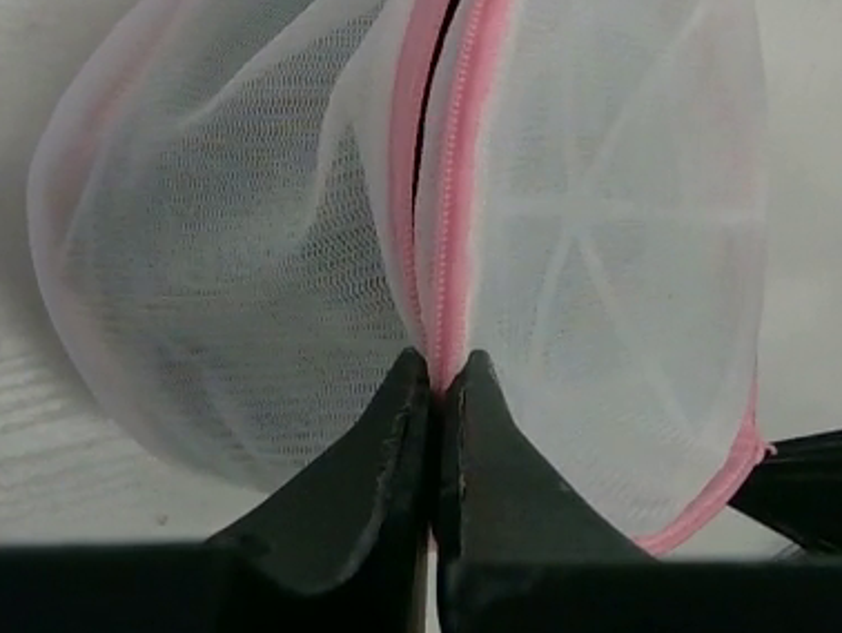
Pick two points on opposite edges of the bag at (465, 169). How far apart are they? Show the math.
True size ≈ 19.0 cm
Opposite edges: (42, 136), (761, 193)
Size in the image = √((761 − 42)² + (193 − 136)²) = 721 px
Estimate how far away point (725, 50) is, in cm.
22.0
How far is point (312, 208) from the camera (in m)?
0.17
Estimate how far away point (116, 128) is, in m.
0.22
